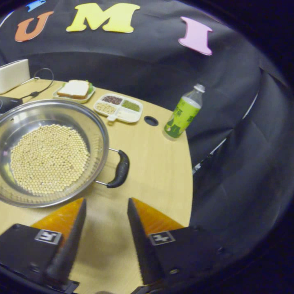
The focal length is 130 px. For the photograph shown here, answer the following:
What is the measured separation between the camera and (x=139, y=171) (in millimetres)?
300

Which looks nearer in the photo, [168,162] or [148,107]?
[168,162]

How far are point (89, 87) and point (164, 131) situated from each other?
0.34 metres

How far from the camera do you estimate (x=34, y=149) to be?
0.654ft

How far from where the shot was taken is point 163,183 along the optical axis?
12.01 inches

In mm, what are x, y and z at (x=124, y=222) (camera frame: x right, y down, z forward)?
(-32, 160, 208)

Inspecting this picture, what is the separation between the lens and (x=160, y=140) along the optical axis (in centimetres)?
40.8

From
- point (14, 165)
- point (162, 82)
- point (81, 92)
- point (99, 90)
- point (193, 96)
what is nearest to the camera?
point (14, 165)

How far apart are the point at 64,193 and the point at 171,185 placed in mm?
240

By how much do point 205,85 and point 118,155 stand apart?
61.7 cm

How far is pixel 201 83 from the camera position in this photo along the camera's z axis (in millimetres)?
570

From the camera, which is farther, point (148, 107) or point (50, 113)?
point (148, 107)

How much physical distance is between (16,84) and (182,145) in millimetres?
815

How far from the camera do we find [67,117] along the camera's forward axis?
255 millimetres

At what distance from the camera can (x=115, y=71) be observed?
1.803 feet

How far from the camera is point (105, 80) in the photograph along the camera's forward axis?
586 mm

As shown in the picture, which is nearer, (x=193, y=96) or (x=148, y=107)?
(x=193, y=96)

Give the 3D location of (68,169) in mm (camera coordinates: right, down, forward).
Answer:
(-146, 49, 211)

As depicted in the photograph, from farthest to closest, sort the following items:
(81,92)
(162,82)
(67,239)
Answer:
(162,82) > (81,92) > (67,239)

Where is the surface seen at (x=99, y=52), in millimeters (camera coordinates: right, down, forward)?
(-184, -540, 460)

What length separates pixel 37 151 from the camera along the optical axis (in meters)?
0.20

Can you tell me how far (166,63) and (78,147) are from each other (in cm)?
59.2

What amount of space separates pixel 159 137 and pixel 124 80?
41.4 centimetres
